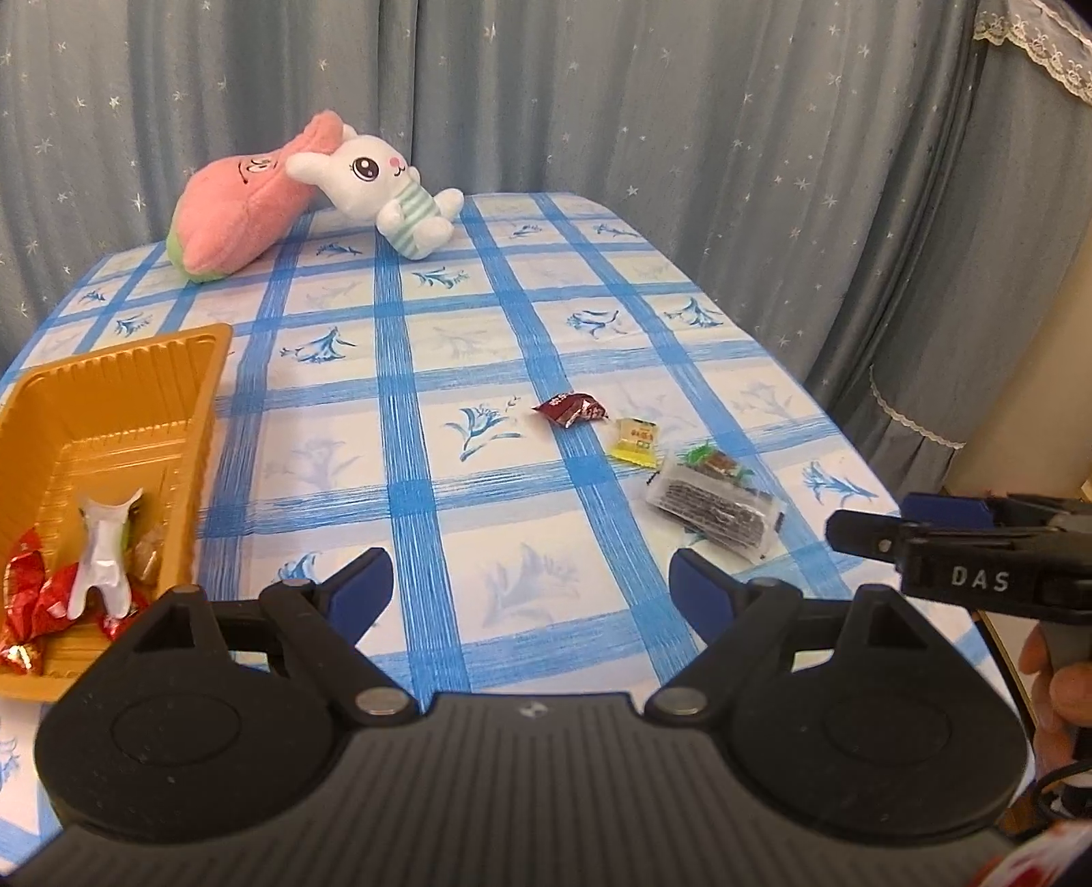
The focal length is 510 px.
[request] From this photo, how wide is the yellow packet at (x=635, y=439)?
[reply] about 0.03 m
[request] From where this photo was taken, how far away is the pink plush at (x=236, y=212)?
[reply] about 0.43 m
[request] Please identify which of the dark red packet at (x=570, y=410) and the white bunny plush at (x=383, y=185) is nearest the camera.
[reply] the dark red packet
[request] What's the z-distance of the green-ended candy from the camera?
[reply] about 0.32 m
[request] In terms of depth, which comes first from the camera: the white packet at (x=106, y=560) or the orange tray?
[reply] the white packet
